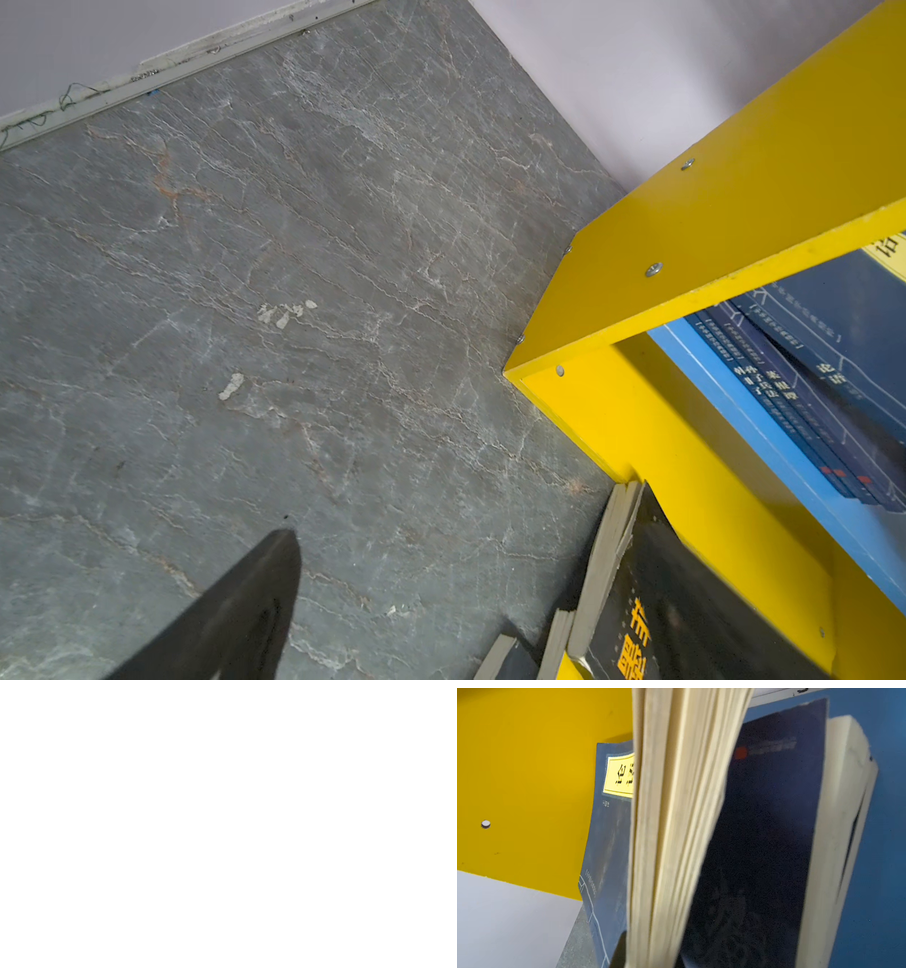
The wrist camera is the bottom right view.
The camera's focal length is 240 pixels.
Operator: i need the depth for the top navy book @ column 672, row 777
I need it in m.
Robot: 0.066
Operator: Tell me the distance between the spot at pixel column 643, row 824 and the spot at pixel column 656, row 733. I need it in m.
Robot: 0.023
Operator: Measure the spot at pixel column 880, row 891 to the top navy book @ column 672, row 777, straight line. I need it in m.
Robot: 0.105
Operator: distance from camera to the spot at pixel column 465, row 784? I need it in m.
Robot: 0.153
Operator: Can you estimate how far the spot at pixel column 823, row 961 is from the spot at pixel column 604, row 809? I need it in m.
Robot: 0.161
